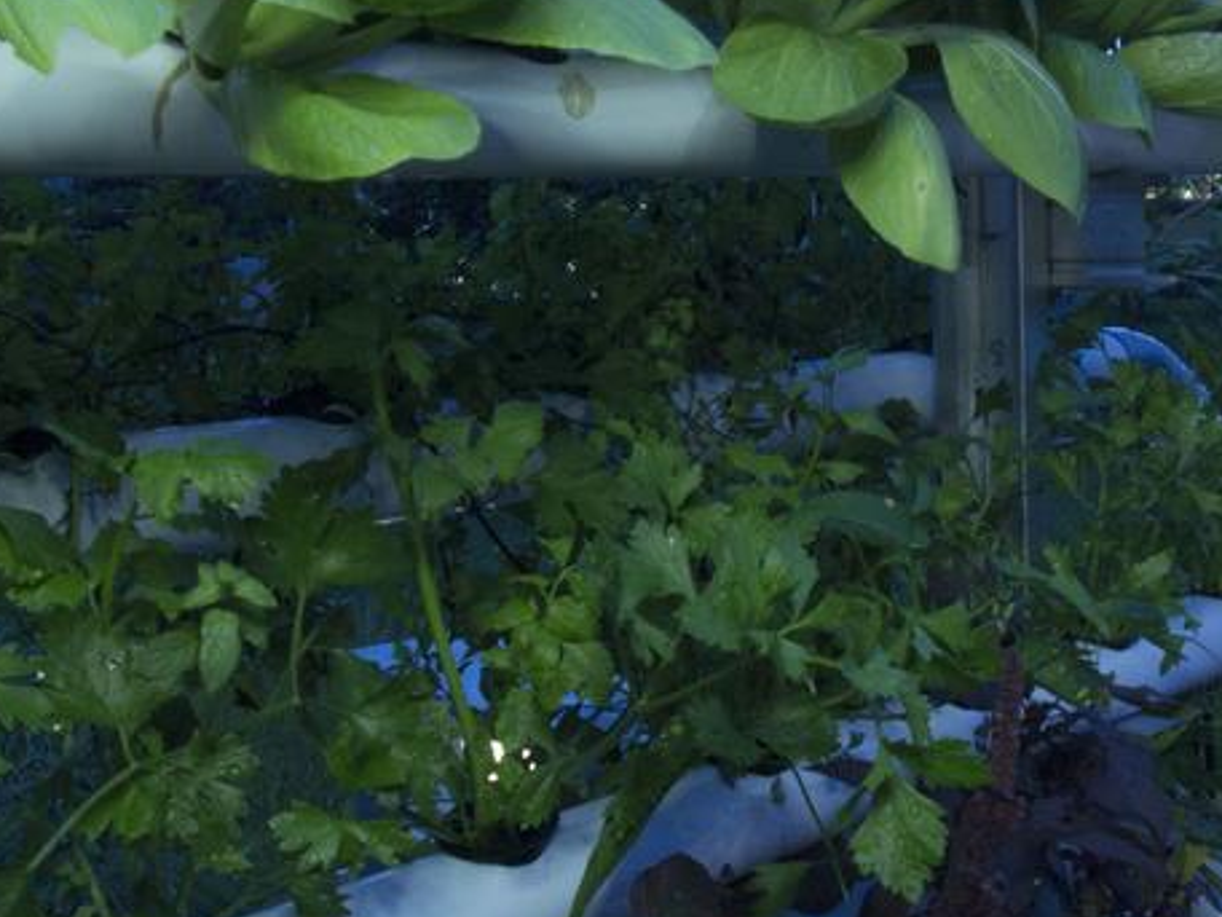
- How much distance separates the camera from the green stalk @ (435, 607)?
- 118.2cm
